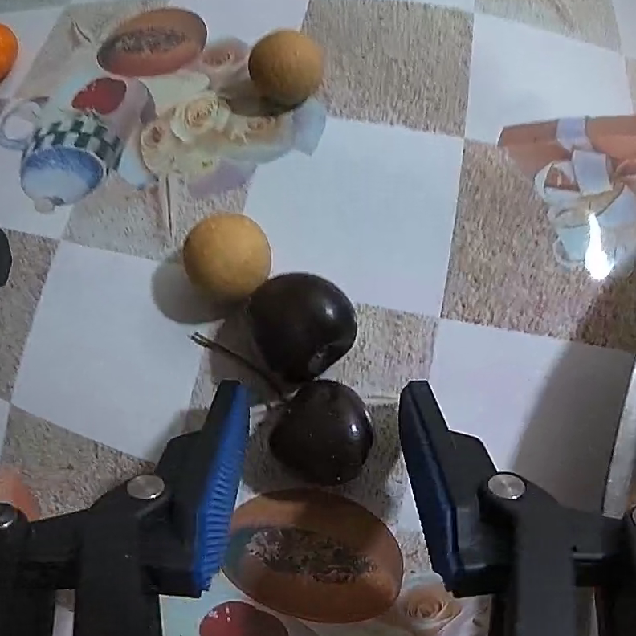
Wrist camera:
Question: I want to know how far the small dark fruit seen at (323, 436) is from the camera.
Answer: Approx. 11.5cm

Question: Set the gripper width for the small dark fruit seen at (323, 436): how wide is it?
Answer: Approx. 2.4cm

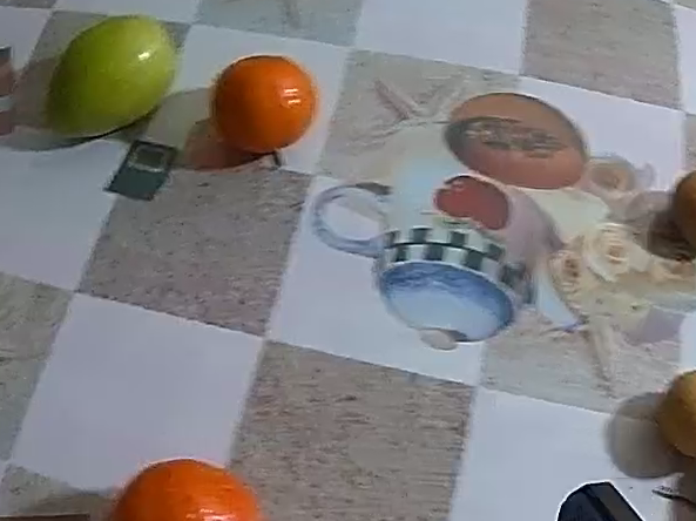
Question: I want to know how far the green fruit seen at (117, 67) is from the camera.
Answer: Approx. 24.2cm

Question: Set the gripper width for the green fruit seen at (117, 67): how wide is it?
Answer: Approx. 5.1cm

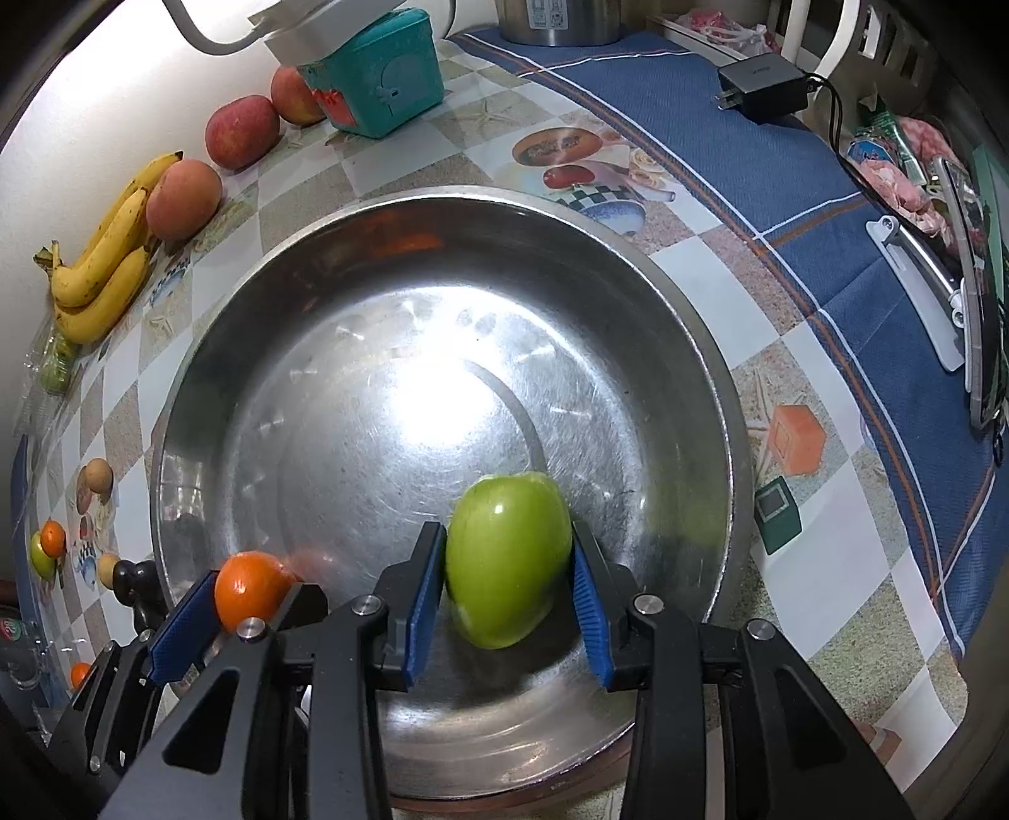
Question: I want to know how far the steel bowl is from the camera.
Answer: Approx. 15.3cm

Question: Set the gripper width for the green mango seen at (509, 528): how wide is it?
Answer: Approx. 3.4cm

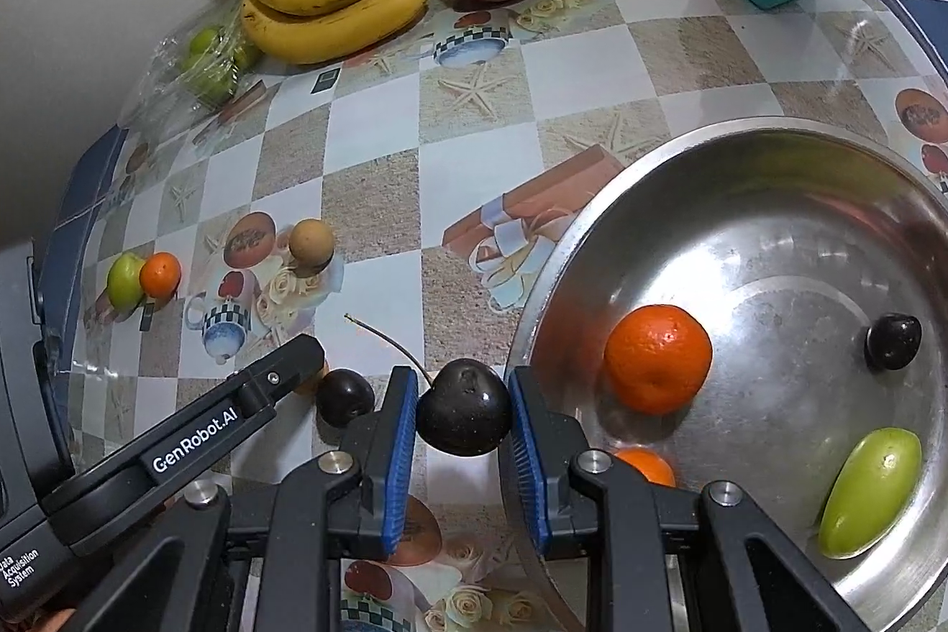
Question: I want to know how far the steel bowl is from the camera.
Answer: Approx. 15.6cm

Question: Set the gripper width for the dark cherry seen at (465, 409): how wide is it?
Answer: Approx. 2.4cm

